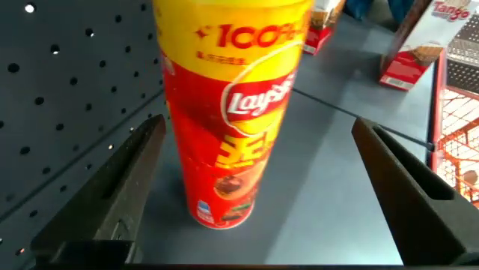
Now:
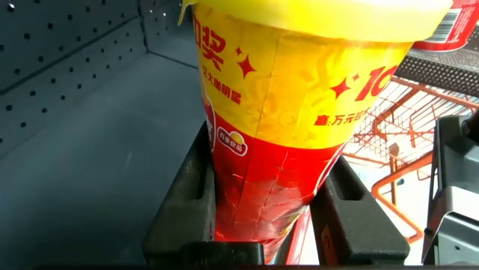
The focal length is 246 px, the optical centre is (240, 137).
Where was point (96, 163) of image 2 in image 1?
hidden
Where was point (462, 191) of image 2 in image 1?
out of view
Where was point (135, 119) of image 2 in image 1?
hidden
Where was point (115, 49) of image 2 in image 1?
hidden
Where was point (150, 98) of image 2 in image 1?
hidden
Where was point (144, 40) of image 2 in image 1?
hidden
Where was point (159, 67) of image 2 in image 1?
hidden
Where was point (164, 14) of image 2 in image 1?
hidden
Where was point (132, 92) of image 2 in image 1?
hidden
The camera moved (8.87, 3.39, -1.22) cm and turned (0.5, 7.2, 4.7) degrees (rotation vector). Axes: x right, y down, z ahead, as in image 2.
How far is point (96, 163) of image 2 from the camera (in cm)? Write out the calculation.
Same point in image 1: hidden, so can't triangulate
Depth by eye ≈ 25.3 cm
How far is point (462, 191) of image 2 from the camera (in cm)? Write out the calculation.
Same point in image 1: out of view, so can't triangulate
Depth by eye ≈ 38.8 cm
